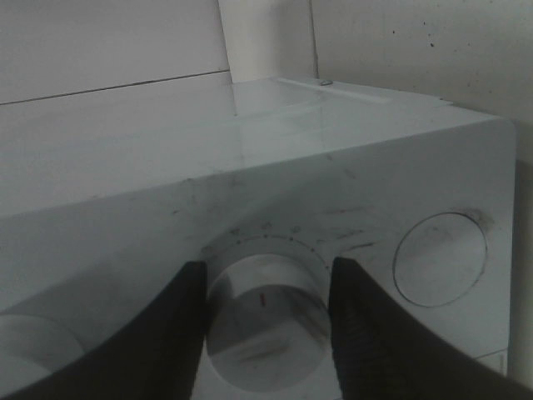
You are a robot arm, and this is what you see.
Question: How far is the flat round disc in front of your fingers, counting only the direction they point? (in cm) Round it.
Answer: around 2 cm

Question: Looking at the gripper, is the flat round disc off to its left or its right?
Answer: right

